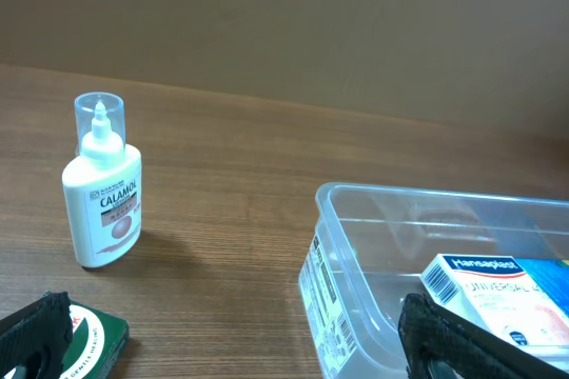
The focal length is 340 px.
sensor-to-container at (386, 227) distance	289 mm
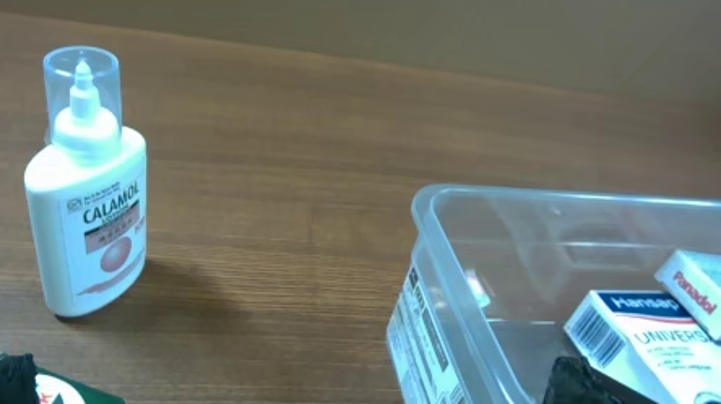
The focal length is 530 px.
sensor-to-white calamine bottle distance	229 mm
